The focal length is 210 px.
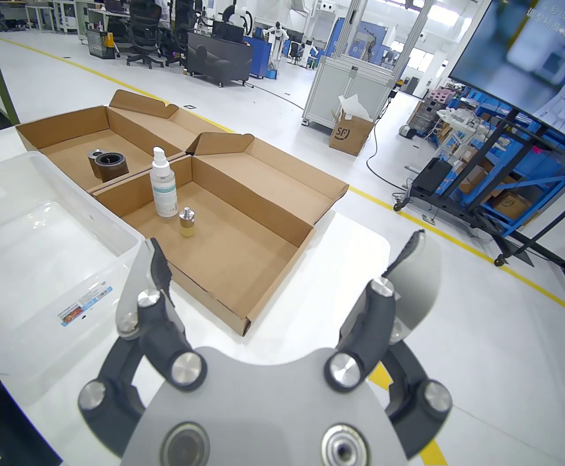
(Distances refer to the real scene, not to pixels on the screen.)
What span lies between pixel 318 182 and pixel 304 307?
1.132 feet

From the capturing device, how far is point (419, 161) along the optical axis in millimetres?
2722

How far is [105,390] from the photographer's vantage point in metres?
0.06

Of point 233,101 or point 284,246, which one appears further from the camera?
point 233,101

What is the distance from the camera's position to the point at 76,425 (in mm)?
190

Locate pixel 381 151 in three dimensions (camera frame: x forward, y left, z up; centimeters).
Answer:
(264.0, -132.8, 89.8)

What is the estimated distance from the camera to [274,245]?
0.43 m

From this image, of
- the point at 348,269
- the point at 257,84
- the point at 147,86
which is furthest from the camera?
the point at 257,84

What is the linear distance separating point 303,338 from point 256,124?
2451mm

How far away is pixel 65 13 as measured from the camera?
11.406 ft

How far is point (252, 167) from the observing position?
21.41 inches

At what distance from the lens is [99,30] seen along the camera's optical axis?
118.54 inches

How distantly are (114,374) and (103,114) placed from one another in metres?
0.73

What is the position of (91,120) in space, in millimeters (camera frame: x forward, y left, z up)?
(534, 497, 271)

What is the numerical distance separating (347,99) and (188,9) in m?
3.07

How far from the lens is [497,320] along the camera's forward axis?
1.11 metres

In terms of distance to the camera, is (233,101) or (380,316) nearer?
(380,316)

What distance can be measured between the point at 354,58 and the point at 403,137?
175.0 centimetres

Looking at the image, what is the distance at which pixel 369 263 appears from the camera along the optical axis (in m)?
0.45

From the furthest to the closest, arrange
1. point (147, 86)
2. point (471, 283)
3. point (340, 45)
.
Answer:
point (147, 86) → point (340, 45) → point (471, 283)

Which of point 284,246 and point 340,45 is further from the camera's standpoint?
point 340,45

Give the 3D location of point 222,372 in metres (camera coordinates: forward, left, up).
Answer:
(0.056, 0.015, -0.041)

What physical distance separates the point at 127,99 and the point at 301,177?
0.55m
